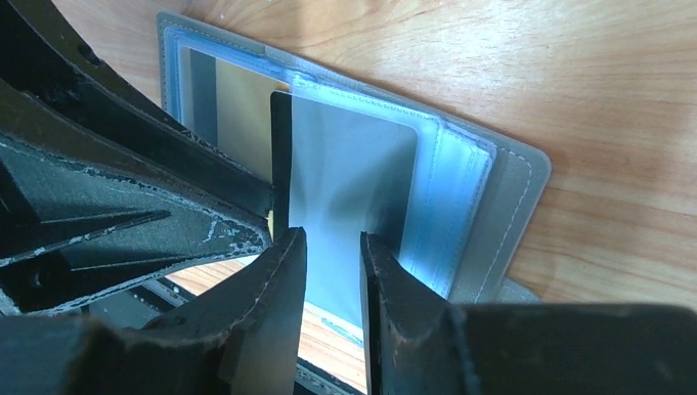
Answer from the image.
- which is deeper pixel x=550, y=133 or pixel x=42, y=14
- pixel x=42, y=14
- Pixel x=278, y=18 is how far from the camera (cm)?
- roughly 14.8 centimeters
- Which is the closer of the two, pixel x=217, y=180 or pixel x=612, y=280?
- pixel x=612, y=280
- How far are pixel x=427, y=169 and pixel x=550, y=133 from each other (cm)?
- roughly 3.5 centimeters
- What's the camera's distance to pixel x=452, y=178 (cm)?
- roughly 12.6 centimeters
